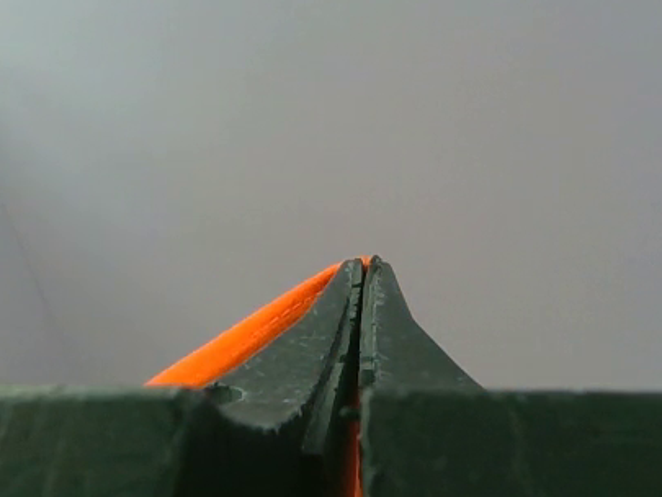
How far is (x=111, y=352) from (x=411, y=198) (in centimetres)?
57.6

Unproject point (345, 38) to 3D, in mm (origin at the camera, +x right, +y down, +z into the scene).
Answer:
(16, -225, 674)

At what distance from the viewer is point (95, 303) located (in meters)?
1.013

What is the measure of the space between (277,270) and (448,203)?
25.4cm

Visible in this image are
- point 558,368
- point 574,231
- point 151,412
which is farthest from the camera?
point 558,368

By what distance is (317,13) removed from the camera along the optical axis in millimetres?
675

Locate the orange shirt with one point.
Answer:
(254, 327)

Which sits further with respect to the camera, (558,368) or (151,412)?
(558,368)

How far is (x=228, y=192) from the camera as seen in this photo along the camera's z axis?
2.705 ft

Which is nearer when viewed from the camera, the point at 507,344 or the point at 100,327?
the point at 507,344

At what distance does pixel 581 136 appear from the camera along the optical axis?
62.0 cm

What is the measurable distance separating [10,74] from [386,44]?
1.781 feet

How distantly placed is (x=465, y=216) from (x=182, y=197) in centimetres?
37.5

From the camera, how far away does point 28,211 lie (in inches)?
38.98

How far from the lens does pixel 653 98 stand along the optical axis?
0.577 meters

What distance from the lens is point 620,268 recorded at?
2.175 ft

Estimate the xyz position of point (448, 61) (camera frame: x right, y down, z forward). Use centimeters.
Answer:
(12.1, -19.2, 64.0)

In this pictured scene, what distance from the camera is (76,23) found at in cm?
81.1
